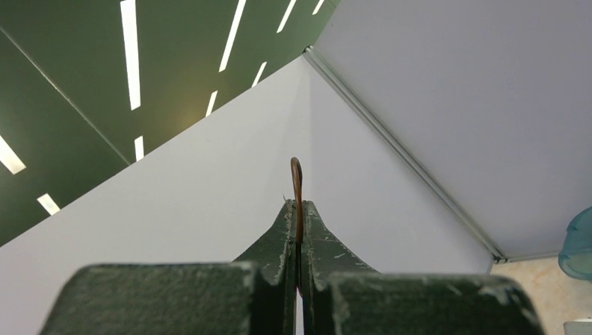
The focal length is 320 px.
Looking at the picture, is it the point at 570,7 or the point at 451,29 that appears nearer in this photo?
the point at 570,7

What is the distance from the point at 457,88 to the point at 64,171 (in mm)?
3181

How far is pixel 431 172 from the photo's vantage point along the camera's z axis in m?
1.068

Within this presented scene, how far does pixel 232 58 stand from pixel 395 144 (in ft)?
9.354

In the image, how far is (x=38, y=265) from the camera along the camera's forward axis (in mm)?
639

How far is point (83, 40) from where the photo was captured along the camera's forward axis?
2088mm

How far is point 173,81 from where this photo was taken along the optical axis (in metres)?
3.063

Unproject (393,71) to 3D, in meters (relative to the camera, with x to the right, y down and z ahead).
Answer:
(0.287, -0.283, 0.942)

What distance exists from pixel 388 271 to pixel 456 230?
1.131 metres

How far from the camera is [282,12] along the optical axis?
11.394ft

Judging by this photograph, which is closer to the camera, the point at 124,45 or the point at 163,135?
the point at 124,45

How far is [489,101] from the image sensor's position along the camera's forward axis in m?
0.814

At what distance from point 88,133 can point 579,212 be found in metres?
3.161

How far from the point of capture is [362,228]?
934 millimetres

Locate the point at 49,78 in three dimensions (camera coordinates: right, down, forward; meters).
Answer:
(-1.622, -0.586, 2.122)

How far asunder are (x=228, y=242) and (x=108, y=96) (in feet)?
7.826

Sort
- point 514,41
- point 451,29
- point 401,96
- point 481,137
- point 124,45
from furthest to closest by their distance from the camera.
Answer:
point 124,45
point 401,96
point 481,137
point 451,29
point 514,41

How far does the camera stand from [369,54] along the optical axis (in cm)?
95.8

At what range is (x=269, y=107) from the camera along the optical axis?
972 millimetres

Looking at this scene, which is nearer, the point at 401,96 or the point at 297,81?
the point at 401,96

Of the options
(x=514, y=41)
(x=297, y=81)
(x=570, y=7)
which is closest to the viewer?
(x=570, y=7)

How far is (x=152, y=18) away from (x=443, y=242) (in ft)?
7.879

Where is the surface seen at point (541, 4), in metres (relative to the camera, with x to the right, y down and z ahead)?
(0.496, -0.331, 0.639)
